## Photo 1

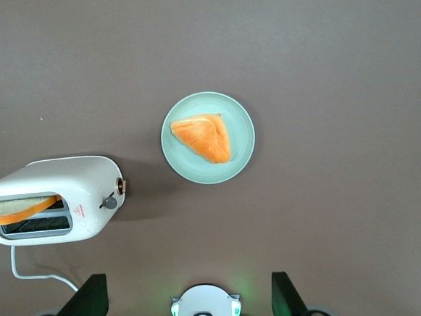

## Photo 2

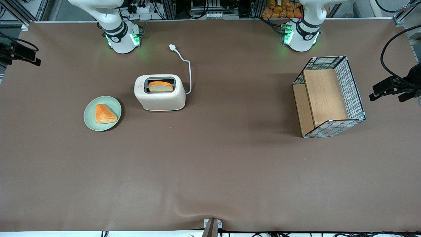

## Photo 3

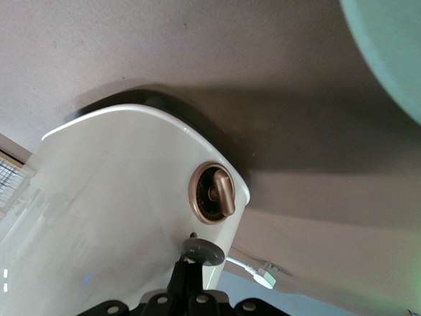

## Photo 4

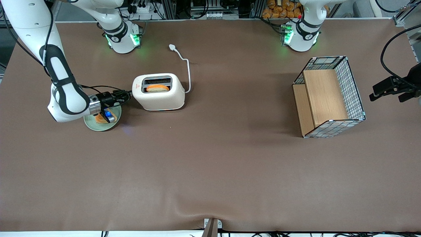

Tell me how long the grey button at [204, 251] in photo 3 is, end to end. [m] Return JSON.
{"value_m": 0.023}
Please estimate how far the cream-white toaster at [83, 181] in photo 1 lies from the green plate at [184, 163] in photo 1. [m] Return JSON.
{"value_m": 0.216}
